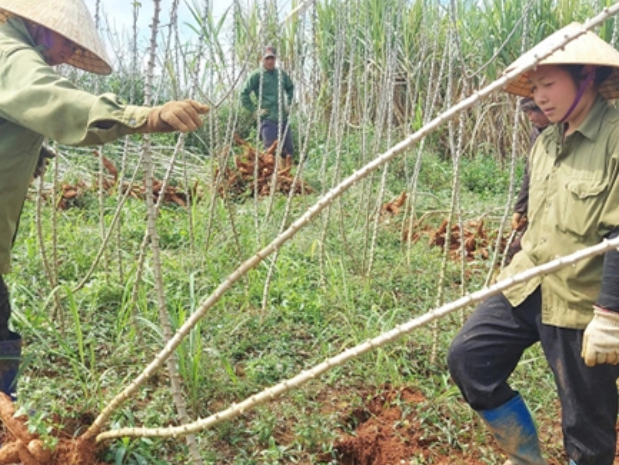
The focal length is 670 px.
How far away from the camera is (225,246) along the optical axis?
4.07 meters

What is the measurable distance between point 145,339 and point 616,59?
204cm

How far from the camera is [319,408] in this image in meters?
2.59

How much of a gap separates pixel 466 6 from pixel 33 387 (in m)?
8.02

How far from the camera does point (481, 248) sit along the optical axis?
4.52 m

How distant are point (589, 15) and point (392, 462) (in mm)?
6072

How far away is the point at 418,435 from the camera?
96.2 inches

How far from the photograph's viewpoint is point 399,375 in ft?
9.26

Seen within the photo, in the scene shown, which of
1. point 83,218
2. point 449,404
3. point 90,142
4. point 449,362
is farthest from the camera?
point 83,218

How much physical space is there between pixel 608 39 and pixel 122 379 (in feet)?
19.8

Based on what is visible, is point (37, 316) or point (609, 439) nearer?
point (609, 439)

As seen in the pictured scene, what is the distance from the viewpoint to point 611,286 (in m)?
1.68

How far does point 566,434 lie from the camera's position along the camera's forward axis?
6.11 ft

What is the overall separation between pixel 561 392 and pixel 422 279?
6.98ft

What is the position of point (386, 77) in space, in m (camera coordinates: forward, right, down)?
(3.95, 0.46, -0.91)

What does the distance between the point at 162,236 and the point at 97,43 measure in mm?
2714

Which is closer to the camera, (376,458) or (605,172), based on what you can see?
(605,172)

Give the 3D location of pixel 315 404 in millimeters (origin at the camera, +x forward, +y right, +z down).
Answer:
(2609, 22, 673)

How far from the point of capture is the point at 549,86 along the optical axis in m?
1.89

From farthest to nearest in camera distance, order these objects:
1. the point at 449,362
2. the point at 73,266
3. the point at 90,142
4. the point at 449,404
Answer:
the point at 73,266 → the point at 449,404 → the point at 449,362 → the point at 90,142

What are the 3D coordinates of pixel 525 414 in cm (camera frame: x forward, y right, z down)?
(210, 67, 57)

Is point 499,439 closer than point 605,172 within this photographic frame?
No

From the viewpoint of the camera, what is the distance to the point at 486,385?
205cm
